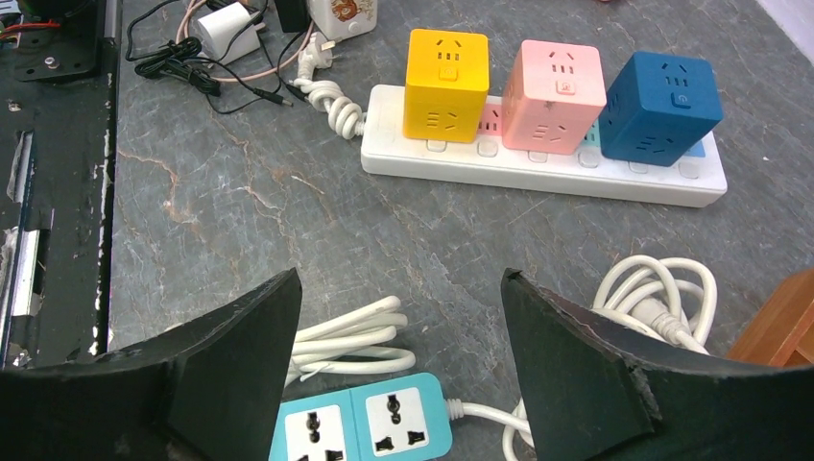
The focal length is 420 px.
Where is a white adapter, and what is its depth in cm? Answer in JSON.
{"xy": [354, 23], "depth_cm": 41.1}
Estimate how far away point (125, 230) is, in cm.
33.0
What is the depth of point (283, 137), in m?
0.373
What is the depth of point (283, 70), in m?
0.406
